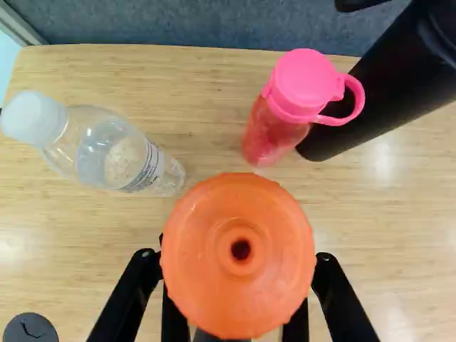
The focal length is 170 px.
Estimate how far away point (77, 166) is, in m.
0.113
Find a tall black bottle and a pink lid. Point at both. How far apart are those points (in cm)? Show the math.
Tall black bottle: at (406, 73), depth ≈ 11.0 cm
Pink lid: at (304, 81), depth ≈ 12.3 cm
Offset across the image ≈ 6.5 cm
Depth offset = 12.3 - 11.0 = 1.3 cm
Total distance = √(offset across the image² + depth offset²) = √(6.5² + 1.3²) = 6.6 cm
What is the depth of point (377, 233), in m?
0.281
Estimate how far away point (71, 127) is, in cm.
9.9
